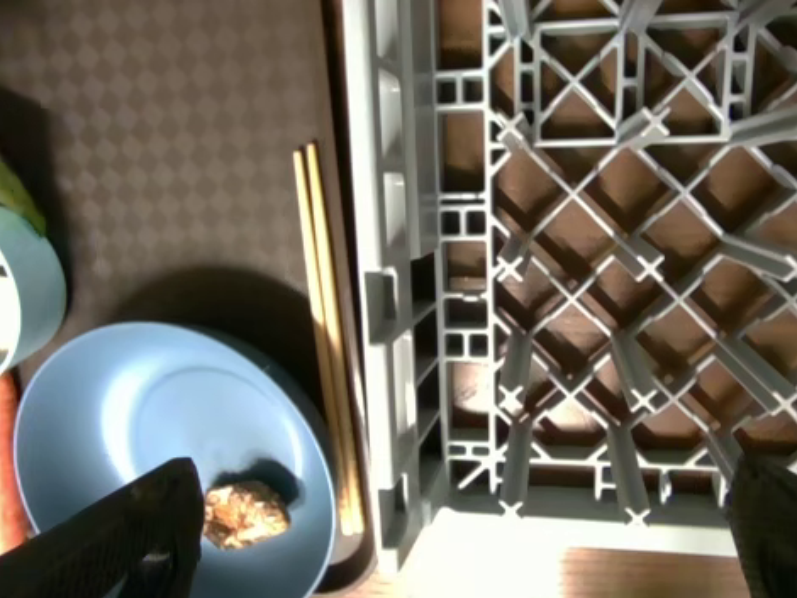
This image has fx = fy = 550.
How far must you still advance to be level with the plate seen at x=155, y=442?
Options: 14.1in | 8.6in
8.6in
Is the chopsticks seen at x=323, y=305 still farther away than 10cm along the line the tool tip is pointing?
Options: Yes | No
Yes
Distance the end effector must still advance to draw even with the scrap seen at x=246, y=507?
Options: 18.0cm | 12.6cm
18.0cm
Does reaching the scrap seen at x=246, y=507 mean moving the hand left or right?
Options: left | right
left
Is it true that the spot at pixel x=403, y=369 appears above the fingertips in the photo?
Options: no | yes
yes
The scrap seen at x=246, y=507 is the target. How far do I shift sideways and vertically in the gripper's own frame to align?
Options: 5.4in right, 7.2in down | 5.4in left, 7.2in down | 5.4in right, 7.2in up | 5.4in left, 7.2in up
5.4in left, 7.2in down
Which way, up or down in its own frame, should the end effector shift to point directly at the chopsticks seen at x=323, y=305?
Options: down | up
down
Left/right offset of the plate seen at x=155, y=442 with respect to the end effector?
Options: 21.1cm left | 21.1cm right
21.1cm left
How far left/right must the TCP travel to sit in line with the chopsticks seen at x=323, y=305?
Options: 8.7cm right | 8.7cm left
8.7cm left
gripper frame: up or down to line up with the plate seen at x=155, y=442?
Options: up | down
down
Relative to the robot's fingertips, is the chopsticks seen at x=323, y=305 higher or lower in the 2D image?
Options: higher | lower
higher
